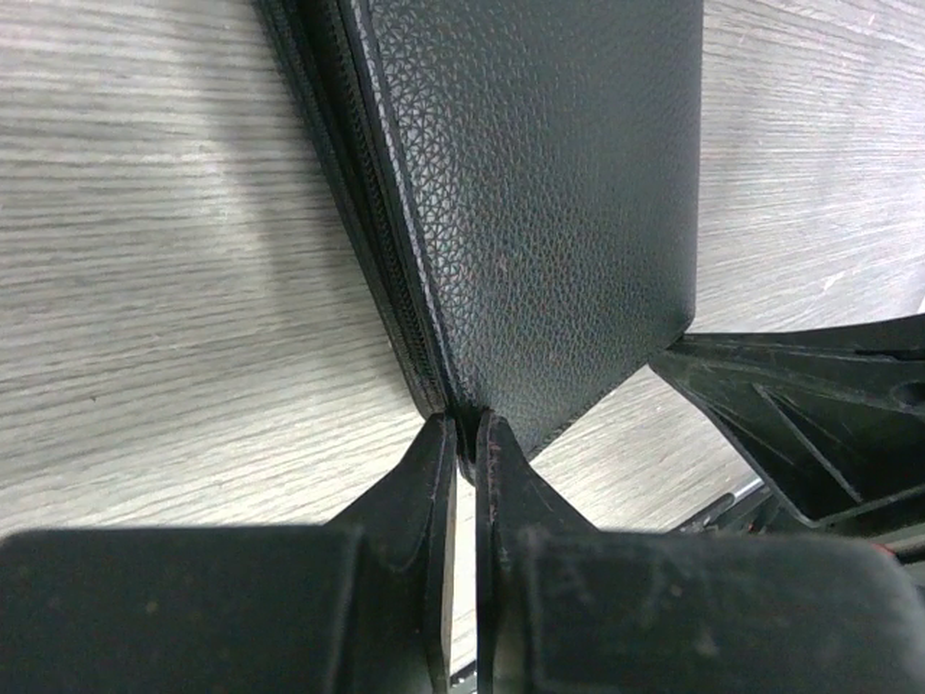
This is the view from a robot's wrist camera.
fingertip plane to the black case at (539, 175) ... 47 millimeters
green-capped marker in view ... N
